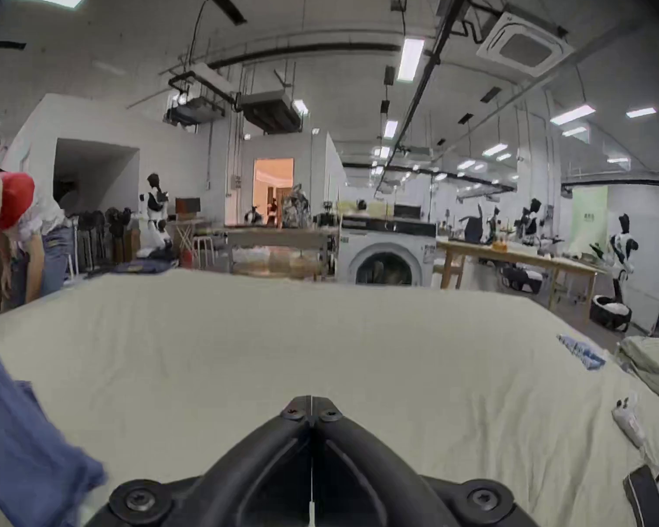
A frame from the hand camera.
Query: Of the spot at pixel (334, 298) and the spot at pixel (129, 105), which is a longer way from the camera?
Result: The spot at pixel (129, 105) is deeper.
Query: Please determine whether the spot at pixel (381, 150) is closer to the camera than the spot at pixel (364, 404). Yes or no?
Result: No.
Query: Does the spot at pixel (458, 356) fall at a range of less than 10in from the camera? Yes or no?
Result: No.
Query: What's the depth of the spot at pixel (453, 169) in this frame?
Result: The spot at pixel (453, 169) sits about 309.3in away.
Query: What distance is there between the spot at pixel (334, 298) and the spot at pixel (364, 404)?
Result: Best guess: 19.6in.
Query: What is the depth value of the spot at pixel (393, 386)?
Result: The depth is 14.9in.
